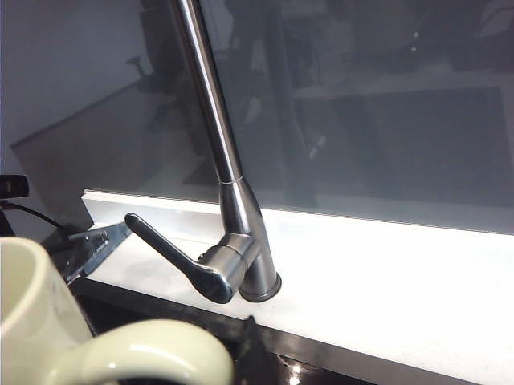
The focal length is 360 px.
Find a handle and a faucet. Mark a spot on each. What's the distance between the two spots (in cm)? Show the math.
Handle: at (163, 349), depth ≈ 7.8 cm
Faucet: at (238, 264), depth ≈ 33.0 cm
Gap across the image ≈ 3.3 cm
Depth gap = 33.0 - 7.8 = 25.2 cm
Total distance = √(gap across the image² + depth gap²) = √(3.3² + 25.2²) = 25.4 cm
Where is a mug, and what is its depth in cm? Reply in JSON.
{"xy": [49, 345], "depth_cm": 8.1}
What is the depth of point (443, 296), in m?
0.35
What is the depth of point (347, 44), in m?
0.31
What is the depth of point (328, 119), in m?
0.35
